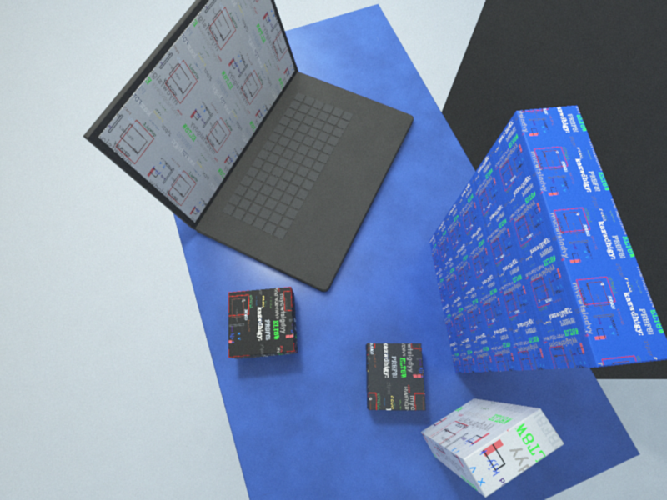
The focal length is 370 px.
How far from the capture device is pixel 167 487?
126.1 centimetres

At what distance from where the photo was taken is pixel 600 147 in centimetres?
72.4

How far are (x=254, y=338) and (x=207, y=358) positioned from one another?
1.006 m

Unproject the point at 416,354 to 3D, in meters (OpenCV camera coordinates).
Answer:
(0.113, 0.143, 0.510)

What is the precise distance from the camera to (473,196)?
408 millimetres

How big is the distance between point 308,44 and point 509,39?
472mm

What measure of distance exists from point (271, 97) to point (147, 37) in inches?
68.03

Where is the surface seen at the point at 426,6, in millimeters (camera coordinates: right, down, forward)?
(491, -1287, 1970)

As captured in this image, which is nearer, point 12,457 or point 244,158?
point 244,158

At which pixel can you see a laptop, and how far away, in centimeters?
(252, 141), 64.6 centimeters

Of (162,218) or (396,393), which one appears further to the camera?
(162,218)

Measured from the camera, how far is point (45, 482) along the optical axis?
126.9 centimetres

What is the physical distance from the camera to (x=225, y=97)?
0.556 metres

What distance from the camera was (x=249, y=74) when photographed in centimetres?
58.5

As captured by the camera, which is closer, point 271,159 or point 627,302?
point 627,302

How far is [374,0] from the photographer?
6.517 feet

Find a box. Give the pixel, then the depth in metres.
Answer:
(491,442), 0.340 metres

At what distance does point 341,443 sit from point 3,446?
1.477m

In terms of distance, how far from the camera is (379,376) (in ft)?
1.643
